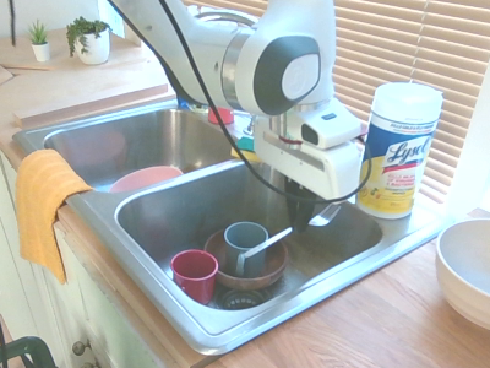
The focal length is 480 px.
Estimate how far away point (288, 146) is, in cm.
69.0
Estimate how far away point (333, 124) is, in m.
0.600
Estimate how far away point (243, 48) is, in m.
0.520
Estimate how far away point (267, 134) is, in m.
0.727
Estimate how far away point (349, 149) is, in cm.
60.9
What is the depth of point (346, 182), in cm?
61.8
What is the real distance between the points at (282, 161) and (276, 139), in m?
0.034
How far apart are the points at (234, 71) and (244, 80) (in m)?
0.016
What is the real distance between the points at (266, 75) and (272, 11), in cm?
8.7
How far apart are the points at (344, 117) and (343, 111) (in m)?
0.014
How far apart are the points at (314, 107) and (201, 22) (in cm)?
17.1
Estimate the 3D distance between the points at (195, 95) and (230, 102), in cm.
5.7
